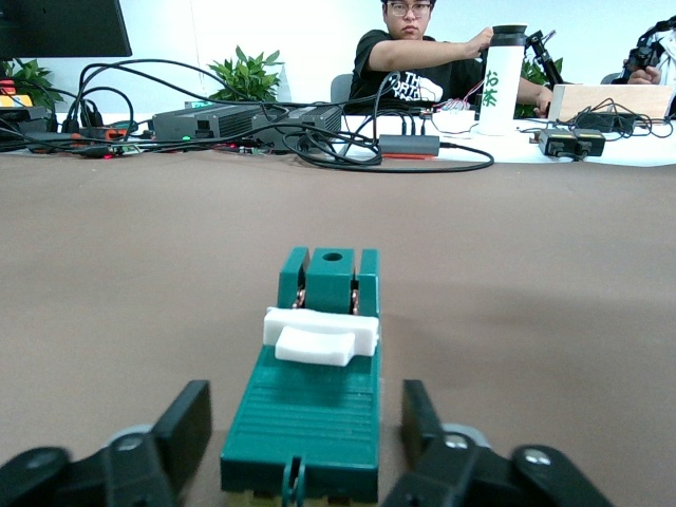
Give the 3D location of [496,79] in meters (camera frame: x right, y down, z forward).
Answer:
(0.325, -0.372, 0.847)

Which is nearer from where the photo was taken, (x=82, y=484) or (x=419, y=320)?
(x=82, y=484)

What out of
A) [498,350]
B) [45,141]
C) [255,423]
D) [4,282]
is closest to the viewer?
[255,423]

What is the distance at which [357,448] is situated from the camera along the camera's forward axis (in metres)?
0.114

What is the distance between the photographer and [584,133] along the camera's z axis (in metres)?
0.710

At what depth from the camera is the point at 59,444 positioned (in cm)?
15.1

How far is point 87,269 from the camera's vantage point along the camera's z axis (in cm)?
28.0

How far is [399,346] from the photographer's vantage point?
0.667 feet

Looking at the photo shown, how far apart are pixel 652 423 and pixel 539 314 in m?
0.079

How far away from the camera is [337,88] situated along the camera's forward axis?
203.3cm

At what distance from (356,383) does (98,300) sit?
0.186 meters

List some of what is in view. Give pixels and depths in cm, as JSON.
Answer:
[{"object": "white lever", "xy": [321, 336], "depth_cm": 13.9}, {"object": "switch", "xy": [313, 396], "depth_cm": 13.1}]

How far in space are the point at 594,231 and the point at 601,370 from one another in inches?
7.71

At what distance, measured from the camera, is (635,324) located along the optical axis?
22.0cm

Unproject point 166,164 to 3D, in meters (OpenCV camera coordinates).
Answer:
(-0.247, -0.133, 0.576)

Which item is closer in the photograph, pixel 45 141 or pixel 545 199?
pixel 545 199

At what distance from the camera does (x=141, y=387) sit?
0.584 feet

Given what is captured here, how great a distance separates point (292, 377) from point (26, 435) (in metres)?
0.108
